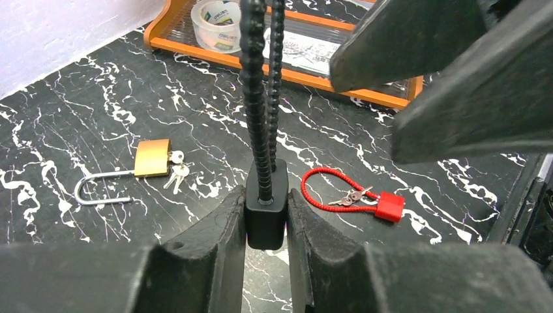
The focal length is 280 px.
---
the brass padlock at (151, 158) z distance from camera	15.7 inches.
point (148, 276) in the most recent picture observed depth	1.4 inches.
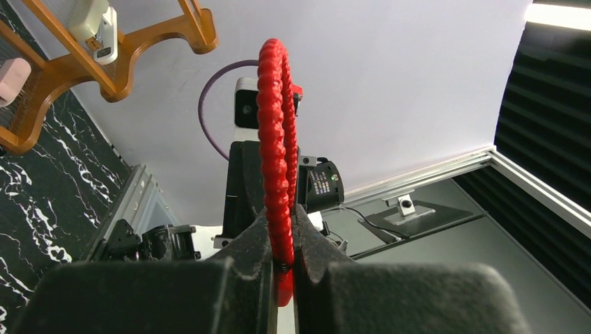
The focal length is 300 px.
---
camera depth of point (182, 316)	1.2 inches.
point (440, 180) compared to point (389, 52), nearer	Point (389, 52).
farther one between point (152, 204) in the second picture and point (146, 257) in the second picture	Point (152, 204) in the second picture.
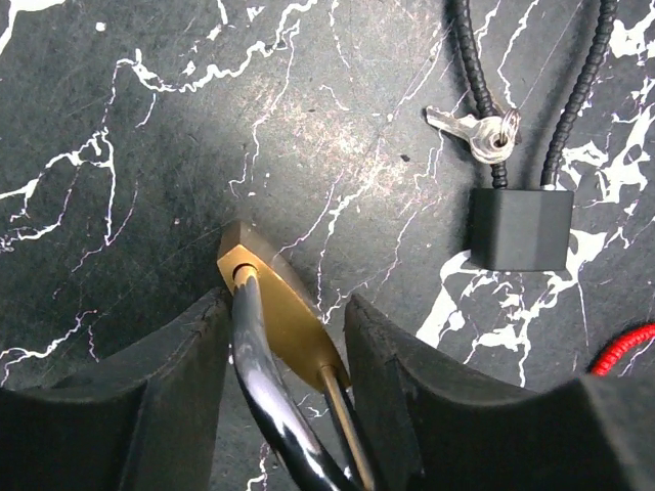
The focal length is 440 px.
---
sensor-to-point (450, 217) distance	7.1 inches.
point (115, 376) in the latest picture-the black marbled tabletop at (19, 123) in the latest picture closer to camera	Point (115, 376) in the latest picture.
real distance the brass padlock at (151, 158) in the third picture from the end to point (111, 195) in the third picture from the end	2.9 inches.
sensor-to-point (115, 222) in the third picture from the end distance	14.4 inches.
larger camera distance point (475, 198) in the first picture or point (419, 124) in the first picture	Point (475, 198) in the first picture.
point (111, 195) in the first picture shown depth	15.2 inches.
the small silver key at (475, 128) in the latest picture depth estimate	6.6 inches.
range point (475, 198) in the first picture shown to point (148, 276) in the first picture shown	18.7 inches.
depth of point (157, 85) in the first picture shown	19.4 inches.
